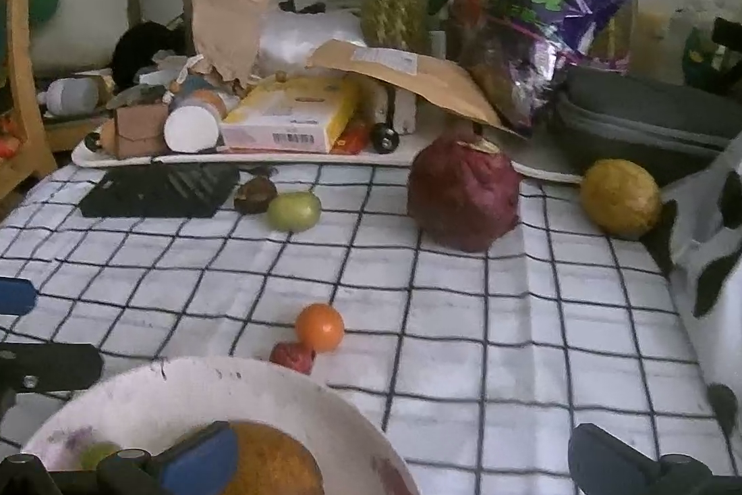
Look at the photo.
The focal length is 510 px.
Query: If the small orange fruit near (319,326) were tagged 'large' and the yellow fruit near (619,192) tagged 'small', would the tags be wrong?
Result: yes
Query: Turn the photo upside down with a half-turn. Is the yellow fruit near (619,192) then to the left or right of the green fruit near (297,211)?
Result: left
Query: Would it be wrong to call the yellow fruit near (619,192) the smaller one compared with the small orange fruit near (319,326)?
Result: yes
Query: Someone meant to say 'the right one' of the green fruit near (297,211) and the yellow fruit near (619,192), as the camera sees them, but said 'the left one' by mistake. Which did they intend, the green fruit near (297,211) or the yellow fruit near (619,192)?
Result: the yellow fruit
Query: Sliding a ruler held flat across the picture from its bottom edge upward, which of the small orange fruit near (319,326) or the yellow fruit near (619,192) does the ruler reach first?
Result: the small orange fruit
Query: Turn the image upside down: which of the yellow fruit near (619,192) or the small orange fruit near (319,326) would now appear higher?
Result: the small orange fruit
